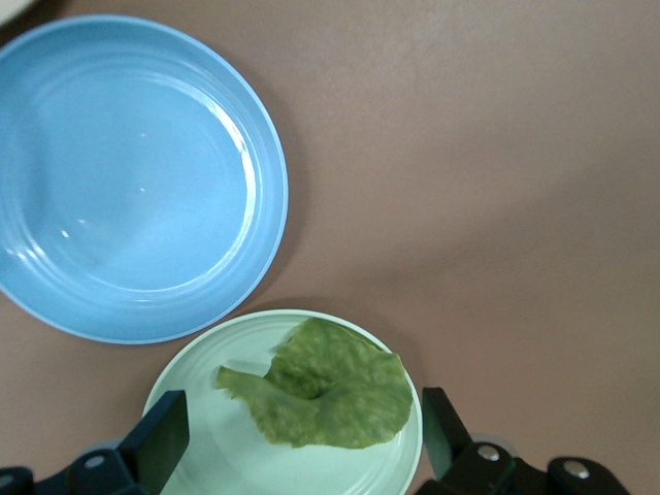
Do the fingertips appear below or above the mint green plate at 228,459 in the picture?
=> Above
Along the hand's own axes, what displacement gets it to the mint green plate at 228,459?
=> 6.7 centimeters left, 11.5 centimeters down, 12.5 centimeters forward
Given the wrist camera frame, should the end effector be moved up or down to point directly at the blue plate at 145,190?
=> Up
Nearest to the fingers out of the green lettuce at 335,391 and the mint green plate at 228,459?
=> The green lettuce
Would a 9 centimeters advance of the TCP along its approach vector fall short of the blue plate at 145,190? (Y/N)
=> Y
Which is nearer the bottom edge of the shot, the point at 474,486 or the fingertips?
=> The point at 474,486
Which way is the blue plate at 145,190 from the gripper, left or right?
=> Left
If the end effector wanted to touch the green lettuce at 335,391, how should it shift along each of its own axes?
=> 1.4 centimeters right, 5.8 centimeters down, 12.1 centimeters forward
